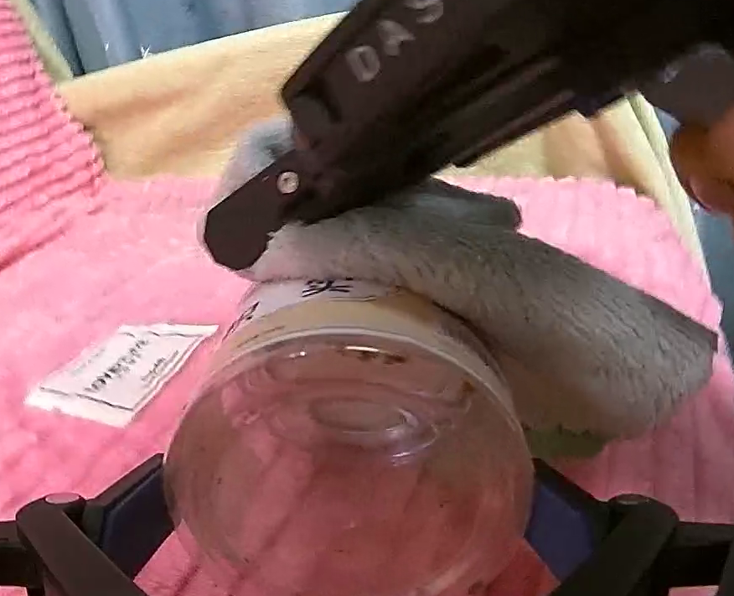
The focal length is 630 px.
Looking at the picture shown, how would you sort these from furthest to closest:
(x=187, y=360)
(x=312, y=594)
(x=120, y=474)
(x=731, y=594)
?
(x=187, y=360), (x=120, y=474), (x=312, y=594), (x=731, y=594)

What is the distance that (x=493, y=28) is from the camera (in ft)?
0.279

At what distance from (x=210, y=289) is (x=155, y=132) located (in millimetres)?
309

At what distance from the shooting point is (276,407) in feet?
0.376

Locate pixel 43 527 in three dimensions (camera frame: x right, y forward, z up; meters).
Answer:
(-0.049, 0.081, -0.035)

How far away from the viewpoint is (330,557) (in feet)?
0.382

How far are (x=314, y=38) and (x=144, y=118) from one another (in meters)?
0.197

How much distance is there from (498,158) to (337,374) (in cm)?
43.7

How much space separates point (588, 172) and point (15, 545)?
1.578ft

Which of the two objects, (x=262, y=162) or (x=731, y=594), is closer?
(x=731, y=594)

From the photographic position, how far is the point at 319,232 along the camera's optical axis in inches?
5.84

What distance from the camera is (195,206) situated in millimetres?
521

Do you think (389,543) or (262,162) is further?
(262,162)

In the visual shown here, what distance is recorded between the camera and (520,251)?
5.55 inches

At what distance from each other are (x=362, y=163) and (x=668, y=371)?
0.086m

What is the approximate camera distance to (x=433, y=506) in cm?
11.6

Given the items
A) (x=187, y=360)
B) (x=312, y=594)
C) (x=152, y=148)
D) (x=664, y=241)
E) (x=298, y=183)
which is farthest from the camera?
(x=152, y=148)

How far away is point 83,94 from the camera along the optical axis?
1.876ft

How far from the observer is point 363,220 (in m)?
0.146

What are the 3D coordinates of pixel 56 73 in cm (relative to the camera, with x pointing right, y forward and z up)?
(-35.0, 61.5, 25.8)

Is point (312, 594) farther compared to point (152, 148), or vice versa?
point (152, 148)

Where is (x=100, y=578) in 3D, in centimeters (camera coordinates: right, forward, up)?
(-3.5, 7.1, -3.7)

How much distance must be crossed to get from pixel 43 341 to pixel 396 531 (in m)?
0.262
